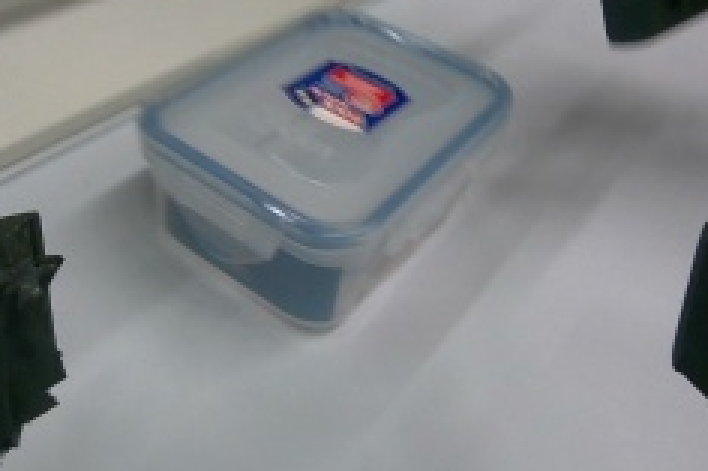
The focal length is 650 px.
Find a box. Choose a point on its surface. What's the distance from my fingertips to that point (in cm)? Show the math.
Where the fingertips would meet: at (362, 256), depth ~ 11.2 cm
Box: at (328, 160), depth ~ 20.1 cm
Ahead = object depth - fingertip depth = 20.1 - 11.2 = 8.9 cm
Right of the fingertips ~ -0.2 cm
Down from the fingertips ~ -2.4 cm
Distance = sqrt(ahead**2 + right**2 + down**2) = sqrt(8.9**2 + (-0.2)**2 + (-2.4)**2) = 9.2 cm
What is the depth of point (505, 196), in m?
0.277
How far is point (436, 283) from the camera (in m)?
0.236
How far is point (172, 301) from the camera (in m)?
0.216
